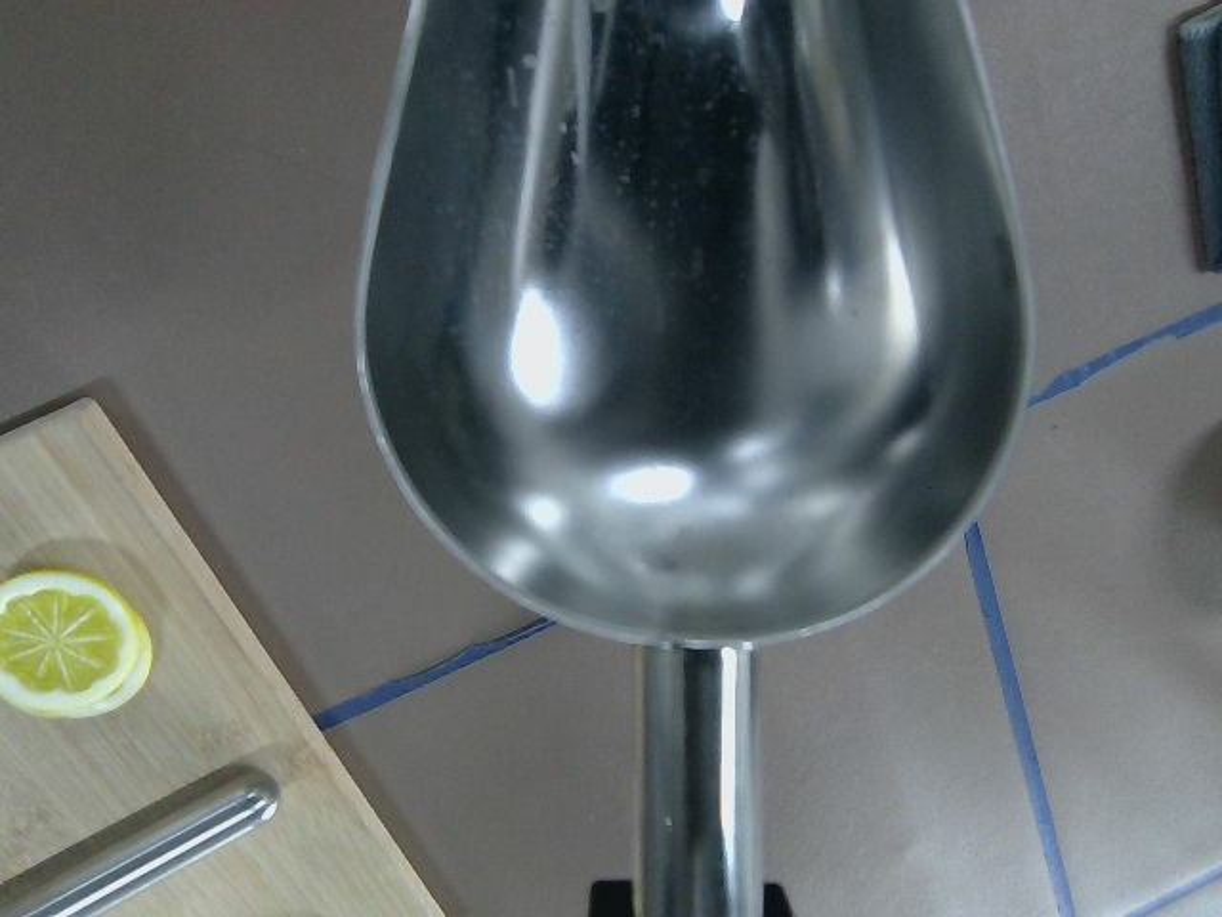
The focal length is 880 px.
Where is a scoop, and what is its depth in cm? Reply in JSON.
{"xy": [694, 323], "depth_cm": 14.5}
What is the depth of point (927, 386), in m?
0.149
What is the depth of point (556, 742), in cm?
45.1
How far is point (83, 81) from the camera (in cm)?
31.5
